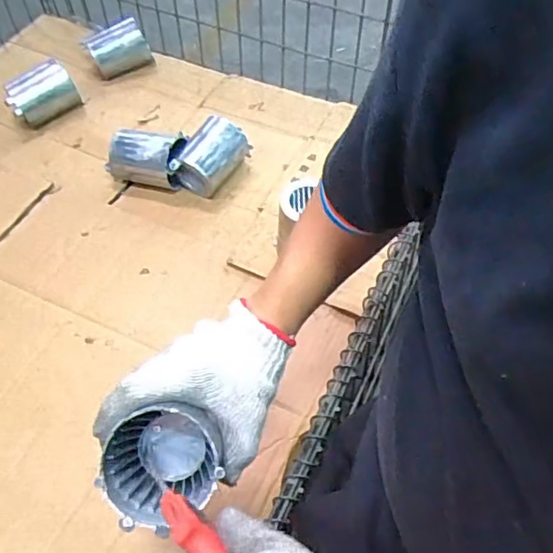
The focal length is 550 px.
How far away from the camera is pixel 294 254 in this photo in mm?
479

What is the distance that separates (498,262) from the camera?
237mm

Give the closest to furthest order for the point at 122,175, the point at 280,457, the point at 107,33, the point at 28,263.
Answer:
the point at 280,457 → the point at 28,263 → the point at 122,175 → the point at 107,33

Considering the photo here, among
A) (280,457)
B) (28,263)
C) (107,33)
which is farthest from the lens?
(107,33)

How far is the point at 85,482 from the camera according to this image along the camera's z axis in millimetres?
669

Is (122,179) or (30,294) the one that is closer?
(30,294)

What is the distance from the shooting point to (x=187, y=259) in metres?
0.87

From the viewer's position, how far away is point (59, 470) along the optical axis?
2.230 feet

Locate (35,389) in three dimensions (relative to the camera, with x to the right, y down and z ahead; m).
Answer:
(-0.322, 0.151, 0.741)

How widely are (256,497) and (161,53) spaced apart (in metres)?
0.98

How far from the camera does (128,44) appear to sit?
1.12 metres

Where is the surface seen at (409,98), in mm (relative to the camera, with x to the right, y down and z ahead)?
(63, -85, 258)

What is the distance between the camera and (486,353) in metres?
0.25

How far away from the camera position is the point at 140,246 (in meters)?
0.89

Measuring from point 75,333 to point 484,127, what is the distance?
691mm

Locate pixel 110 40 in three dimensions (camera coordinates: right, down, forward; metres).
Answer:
(-0.336, -0.476, 1.109)

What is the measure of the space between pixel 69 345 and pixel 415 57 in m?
0.68

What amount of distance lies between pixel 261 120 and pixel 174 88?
0.22 m

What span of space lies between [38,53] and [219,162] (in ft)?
1.93

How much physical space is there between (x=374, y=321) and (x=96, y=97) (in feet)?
2.59

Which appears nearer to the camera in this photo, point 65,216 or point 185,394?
point 185,394

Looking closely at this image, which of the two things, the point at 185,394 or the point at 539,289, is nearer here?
the point at 539,289

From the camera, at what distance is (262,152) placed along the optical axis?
3.319ft
